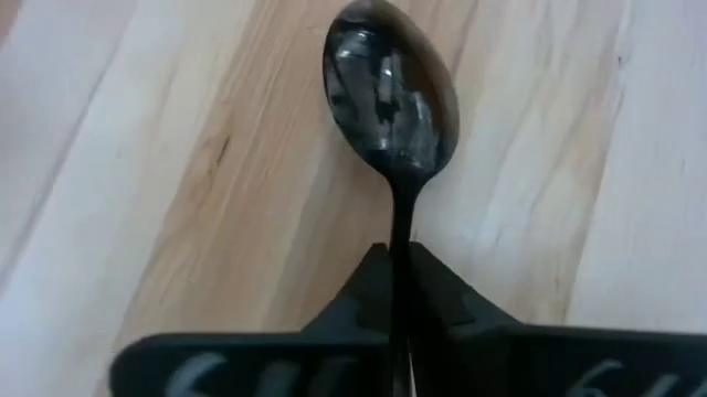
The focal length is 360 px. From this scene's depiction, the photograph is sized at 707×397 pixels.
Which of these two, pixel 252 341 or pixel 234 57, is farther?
pixel 234 57

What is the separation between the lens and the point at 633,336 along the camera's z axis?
3.5 cm

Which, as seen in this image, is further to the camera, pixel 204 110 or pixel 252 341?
pixel 204 110

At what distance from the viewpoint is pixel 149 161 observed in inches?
4.25

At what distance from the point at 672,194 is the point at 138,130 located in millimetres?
158

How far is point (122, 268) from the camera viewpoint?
0.346ft

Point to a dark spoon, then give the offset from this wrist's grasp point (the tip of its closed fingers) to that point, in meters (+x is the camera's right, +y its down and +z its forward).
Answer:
(393,94), offset (-0.002, -0.045, -0.019)

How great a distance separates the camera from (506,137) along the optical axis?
0.10 metres

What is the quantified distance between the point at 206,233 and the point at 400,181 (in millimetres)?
59

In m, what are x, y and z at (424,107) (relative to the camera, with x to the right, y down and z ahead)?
(0.017, -0.024, 0.091)

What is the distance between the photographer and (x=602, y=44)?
0.10 m

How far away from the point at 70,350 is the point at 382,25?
0.13 metres

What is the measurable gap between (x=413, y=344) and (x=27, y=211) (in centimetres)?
12.1

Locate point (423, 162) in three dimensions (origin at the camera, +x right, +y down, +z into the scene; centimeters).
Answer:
(1.7, -1.0, 9.2)

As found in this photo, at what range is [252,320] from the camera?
10.2 centimetres

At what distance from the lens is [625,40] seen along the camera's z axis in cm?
10.5

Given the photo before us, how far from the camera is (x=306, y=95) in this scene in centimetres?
10.8
